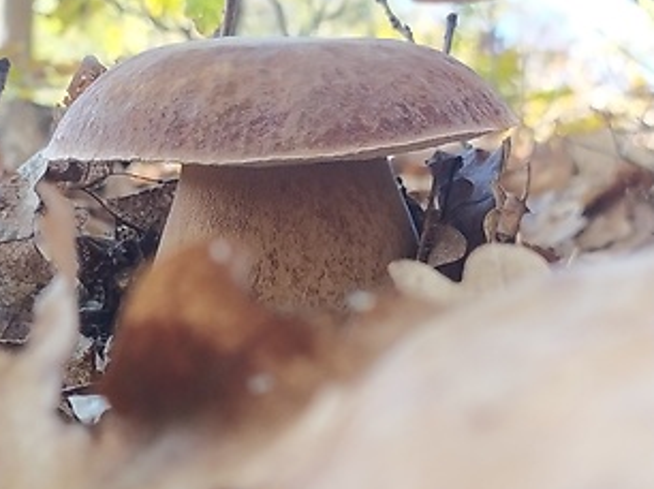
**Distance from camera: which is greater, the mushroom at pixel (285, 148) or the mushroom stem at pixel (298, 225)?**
the mushroom stem

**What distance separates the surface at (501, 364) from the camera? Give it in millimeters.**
145mm

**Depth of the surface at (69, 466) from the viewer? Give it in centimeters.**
16.4cm

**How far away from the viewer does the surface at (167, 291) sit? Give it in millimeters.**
159mm

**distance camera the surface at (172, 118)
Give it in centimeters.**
32.6cm

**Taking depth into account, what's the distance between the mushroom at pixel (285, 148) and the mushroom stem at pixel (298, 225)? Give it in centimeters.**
7.0cm

